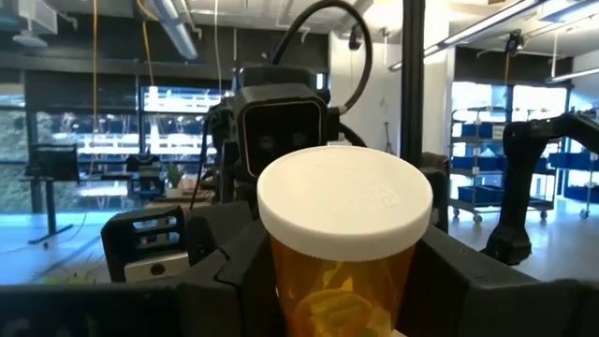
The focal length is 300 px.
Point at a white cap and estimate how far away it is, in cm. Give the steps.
Location: (346, 196)
Endpoints: (258, 203), (430, 203)
Span in pixels = 430 - 258 = 172 px
Physical span: about 4.0 cm
Distance from the camera = focal length * physical span / span in pixels = 300 * 4.0 / 172 = 7.0 cm
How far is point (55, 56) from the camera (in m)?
3.49
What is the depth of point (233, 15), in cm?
375.1
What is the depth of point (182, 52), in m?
3.57
